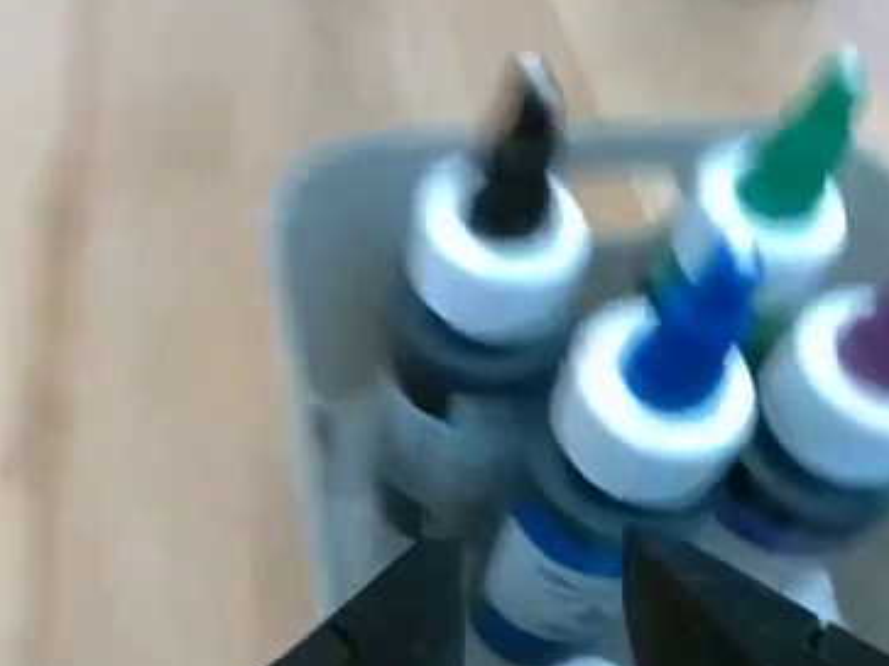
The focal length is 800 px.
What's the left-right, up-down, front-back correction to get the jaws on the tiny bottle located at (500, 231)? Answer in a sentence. Your fingertips get to the tiny bottle located at (500, 231) if you move the hand 0.6 centimetres left, 4.0 centimetres up and 3.0 centimetres forward.
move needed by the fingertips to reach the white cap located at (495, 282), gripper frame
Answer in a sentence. My fingers reach the white cap located at (495, 282) once I move 0.6 centimetres left, 3.2 centimetres up and 2.7 centimetres forward.
